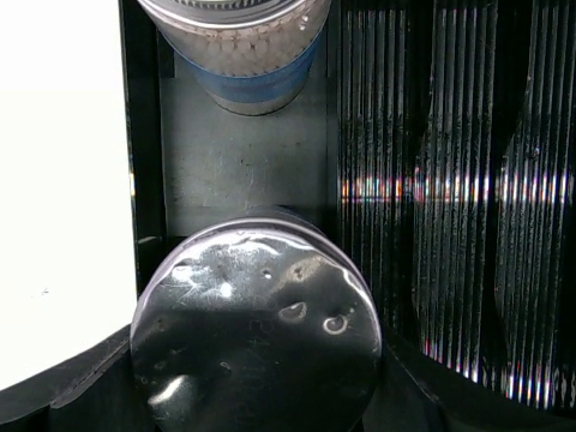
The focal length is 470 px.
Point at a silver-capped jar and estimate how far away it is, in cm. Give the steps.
Location: (256, 331)
Opposite edges: (136, 384), (372, 305)
Apparent size = sqrt((372 - 136)^2 + (384 - 305)^2) = 249 px
Actual size ≈ 5.8 cm
Distance from the camera = focal length * actual size / apparent size = 470 * 5.8 / 249 = 10.9 cm
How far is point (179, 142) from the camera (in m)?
0.236
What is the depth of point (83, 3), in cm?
23.0
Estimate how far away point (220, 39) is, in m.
0.117
